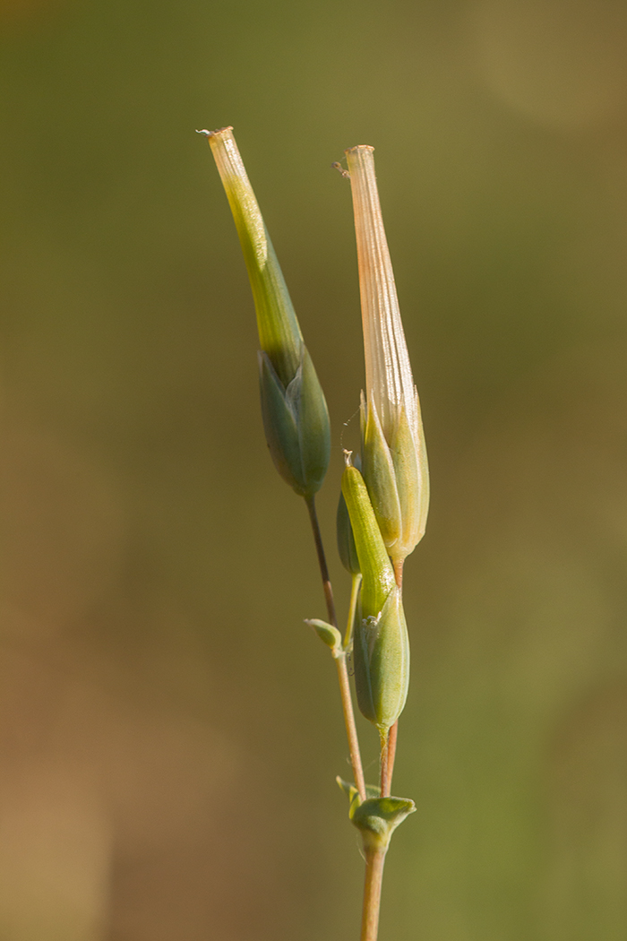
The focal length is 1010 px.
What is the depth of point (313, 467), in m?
0.065
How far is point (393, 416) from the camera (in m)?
0.065
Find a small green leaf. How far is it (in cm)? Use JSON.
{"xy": [381, 820], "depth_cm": 6.0}
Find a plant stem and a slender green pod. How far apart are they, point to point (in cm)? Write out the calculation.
Plant stem: pixel (339, 658), depth ≈ 6.4 cm
Slender green pod: pixel (277, 339), depth ≈ 6.6 cm
Difference in the image plane ≈ 2.1 cm
Depth difference = 6.6 − 6.4 = 0.2 cm
Total distance = √(difference in the image plane² + depth difference²) = √(2.1² + 0.2²) = 2.1 cm
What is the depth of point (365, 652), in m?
0.060
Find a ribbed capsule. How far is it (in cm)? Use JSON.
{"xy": [385, 379], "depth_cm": 6.6}
